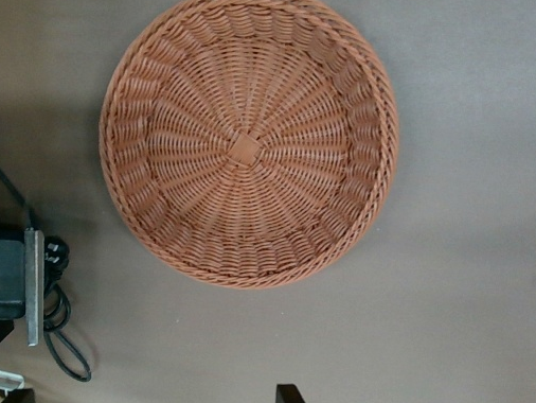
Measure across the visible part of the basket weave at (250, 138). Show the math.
Actual size: about 28.7 cm
Endpoints: (101, 138), (397, 138)
Size in pixels = 397 - 101 = 296 px
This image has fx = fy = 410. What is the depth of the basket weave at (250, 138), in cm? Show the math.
Distance from the camera = focal length * actual size / size in pixels = 410 * 28.7 / 296 = 39.8 cm
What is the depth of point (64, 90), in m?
0.457
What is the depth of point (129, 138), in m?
0.439
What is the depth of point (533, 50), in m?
0.388
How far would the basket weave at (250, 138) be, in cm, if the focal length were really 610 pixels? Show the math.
Distance from the camera = focal length * actual size / size in pixels = 610 * 28.7 / 296 = 59.1 cm
